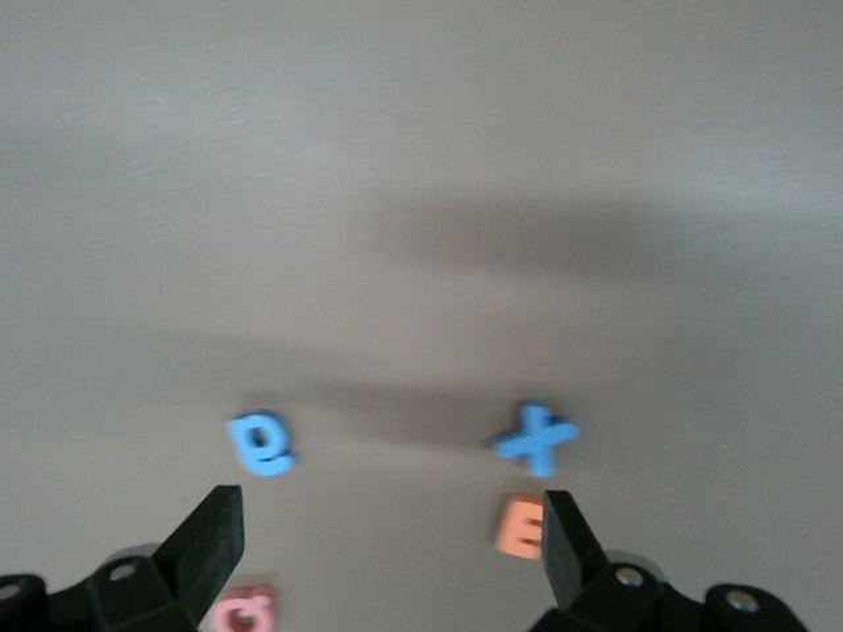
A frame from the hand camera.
> How far do the fingertips need to slide left or right to match up with the blue cross-shaped letter near (538, 437) in centimeters?
right by 6.4
> gripper pushed 18 cm where it points... still short of the blue cross-shaped letter near (538, 437)? (Y/N)
N
